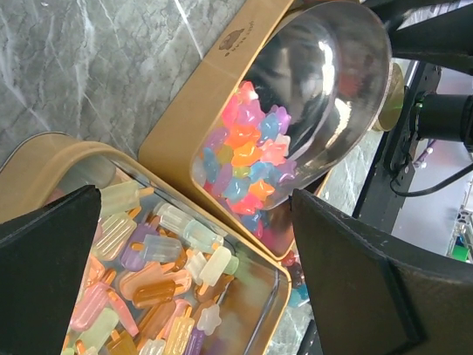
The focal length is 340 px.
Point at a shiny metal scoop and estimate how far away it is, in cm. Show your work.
Location: (323, 69)
Endpoints: (309, 9), (333, 164)
Apparent size = sqrt((333 - 309)^2 + (164 - 9)^2) = 157 px
Actual size ≈ 10.4 cm
Distance = focal length * actual size / apparent size = 340 * 10.4 / 157 = 22.5 cm
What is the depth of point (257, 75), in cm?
22.0
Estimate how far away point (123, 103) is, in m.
0.192
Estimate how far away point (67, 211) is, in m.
0.116
